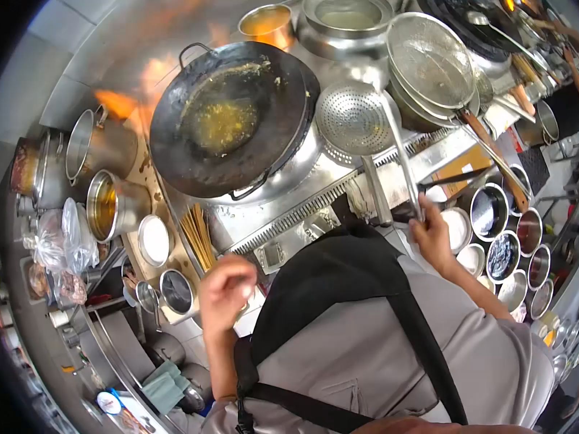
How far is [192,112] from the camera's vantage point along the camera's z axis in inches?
22.69

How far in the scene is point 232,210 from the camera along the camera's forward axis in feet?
2.311

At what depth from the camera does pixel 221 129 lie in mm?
578

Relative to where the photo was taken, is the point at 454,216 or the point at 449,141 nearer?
the point at 454,216

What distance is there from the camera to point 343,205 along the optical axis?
0.571 m

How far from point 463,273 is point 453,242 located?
0.622 feet

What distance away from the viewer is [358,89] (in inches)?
21.79

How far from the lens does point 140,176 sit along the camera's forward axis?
73.8 centimetres

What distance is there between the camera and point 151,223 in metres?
0.634

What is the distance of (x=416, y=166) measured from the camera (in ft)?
1.781

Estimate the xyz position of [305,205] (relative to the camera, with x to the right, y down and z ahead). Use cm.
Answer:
(4.9, -3.4, 66.1)

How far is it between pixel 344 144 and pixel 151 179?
2.251 ft

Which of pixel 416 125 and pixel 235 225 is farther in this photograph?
pixel 235 225

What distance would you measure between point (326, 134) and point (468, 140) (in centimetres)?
48.7

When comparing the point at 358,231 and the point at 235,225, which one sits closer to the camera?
the point at 358,231

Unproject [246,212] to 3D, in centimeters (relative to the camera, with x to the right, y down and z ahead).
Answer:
(-13.8, -1.3, 69.7)

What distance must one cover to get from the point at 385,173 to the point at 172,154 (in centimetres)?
56.0

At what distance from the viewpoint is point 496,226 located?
1.474 ft

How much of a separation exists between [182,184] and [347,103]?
20.50 inches

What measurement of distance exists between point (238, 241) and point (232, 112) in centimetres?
40.0

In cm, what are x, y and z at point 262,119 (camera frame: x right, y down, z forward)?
(-7.7, -26.2, 55.4)
